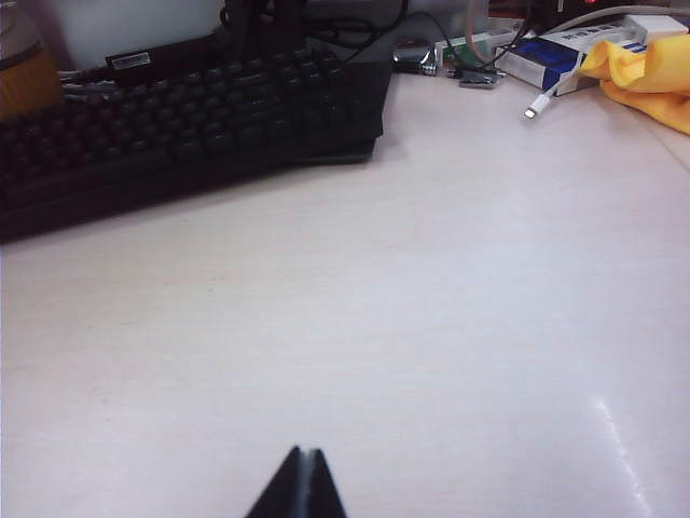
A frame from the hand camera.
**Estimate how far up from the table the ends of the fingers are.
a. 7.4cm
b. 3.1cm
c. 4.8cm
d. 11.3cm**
d. 11.3cm

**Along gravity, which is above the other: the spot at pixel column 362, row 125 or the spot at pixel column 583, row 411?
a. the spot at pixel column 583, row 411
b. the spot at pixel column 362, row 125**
b. the spot at pixel column 362, row 125

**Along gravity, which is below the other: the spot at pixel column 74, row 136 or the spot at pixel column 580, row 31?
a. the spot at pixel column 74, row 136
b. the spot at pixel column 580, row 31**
b. the spot at pixel column 580, row 31

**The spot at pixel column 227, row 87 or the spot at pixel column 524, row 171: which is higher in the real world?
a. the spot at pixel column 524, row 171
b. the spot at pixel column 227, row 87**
b. the spot at pixel column 227, row 87

